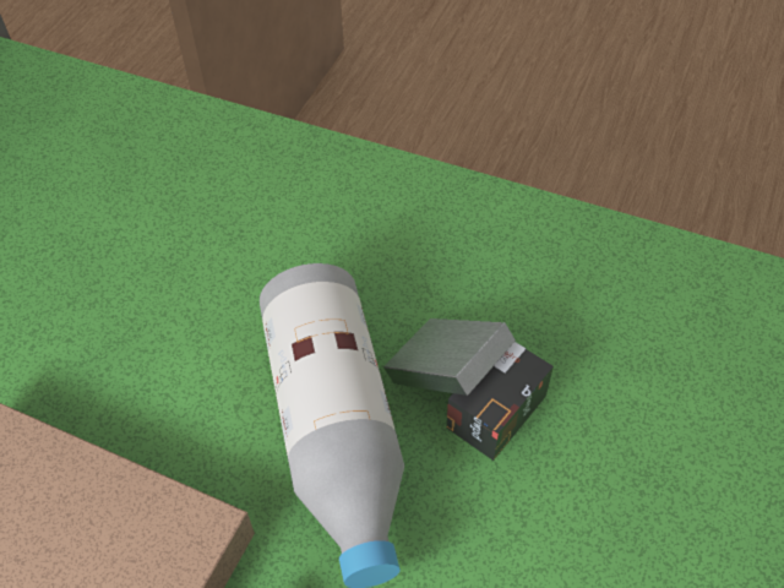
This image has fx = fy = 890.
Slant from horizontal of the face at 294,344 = 30 degrees
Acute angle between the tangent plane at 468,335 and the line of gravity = 51 degrees
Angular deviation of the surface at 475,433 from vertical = 0 degrees
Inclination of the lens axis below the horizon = 53 degrees
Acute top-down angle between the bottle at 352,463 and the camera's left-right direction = 77 degrees
